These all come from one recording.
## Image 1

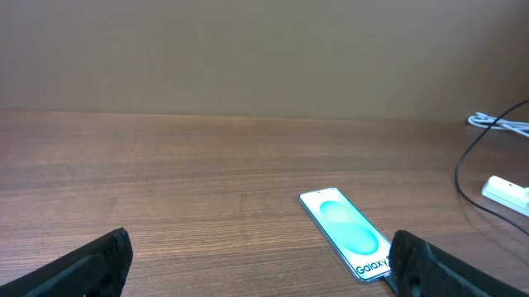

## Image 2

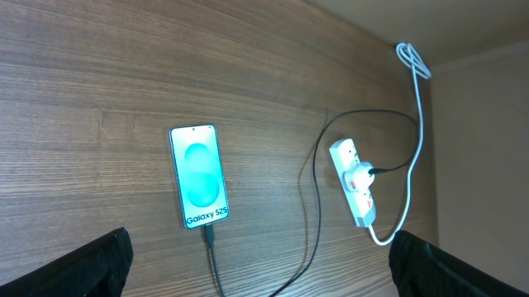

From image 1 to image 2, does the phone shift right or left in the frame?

left

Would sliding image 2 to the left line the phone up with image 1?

no

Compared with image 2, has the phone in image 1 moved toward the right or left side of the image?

right

